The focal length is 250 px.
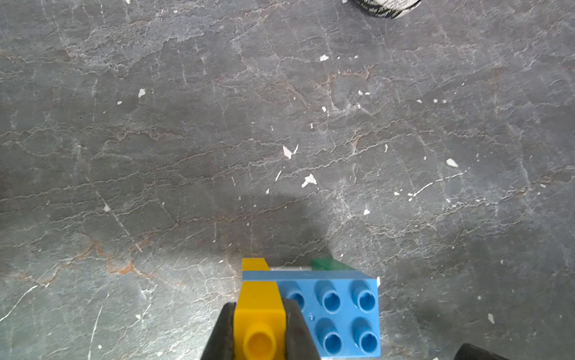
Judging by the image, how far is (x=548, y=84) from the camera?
0.756 ft

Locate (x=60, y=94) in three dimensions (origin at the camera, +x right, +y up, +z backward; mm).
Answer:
(-154, 54, -154)

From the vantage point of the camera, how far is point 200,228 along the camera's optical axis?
0.536 feet

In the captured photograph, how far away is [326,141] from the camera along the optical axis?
0.616 feet

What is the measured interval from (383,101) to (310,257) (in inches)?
4.80

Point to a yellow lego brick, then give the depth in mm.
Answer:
(259, 336), 71 mm

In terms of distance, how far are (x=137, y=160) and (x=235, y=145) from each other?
0.067m

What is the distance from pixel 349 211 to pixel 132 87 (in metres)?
0.172

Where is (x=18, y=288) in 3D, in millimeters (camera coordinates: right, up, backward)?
(-165, -63, -138)

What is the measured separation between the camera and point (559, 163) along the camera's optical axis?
0.731ft

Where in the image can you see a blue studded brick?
[333, 316]

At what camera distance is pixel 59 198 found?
148 millimetres

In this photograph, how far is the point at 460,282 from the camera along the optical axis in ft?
0.639

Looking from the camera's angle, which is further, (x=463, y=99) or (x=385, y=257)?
(x=463, y=99)

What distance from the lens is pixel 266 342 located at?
7.1 cm

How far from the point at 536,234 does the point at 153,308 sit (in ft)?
0.910

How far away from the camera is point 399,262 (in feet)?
0.617

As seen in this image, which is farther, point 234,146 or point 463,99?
point 463,99
